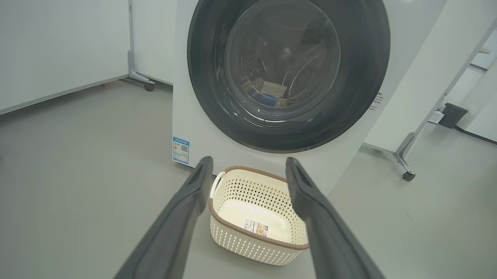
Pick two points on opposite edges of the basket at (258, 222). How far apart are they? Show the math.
True size ≈ 24.1 cm
Edges: (248, 258), (272, 174)
Apparent size = sqrt((272 - 248)^2 + (258 - 174)^2) = 87 px
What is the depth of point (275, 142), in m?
0.542
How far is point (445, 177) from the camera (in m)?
1.204
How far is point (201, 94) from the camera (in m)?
0.538
